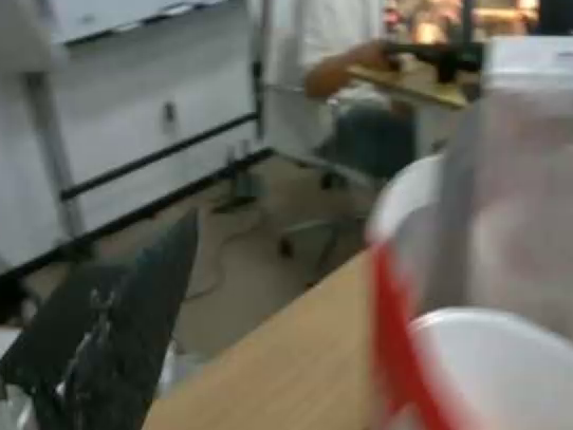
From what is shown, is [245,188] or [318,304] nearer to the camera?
[318,304]

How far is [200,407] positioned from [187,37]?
2.606m

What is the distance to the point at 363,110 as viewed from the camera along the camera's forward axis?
6.506 feet

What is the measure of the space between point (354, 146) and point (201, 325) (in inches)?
36.15

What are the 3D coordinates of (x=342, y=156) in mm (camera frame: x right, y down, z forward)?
(227, -174, 2051)

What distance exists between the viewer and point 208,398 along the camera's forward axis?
679 millimetres

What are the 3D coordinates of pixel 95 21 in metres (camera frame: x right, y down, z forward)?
(-0.892, -0.687, 2.597)

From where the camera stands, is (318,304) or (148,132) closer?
(318,304)

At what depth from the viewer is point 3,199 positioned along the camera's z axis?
265.0 cm

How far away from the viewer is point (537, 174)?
0.457 meters

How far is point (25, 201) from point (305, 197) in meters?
1.458

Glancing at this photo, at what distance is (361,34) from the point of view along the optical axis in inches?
78.46

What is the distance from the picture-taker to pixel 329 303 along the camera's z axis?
803 millimetres

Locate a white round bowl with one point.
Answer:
(525, 381)

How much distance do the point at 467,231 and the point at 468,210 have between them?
16mm

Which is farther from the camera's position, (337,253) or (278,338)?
(337,253)

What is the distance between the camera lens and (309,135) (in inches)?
83.19

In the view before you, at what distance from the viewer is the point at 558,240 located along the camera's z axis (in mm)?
462
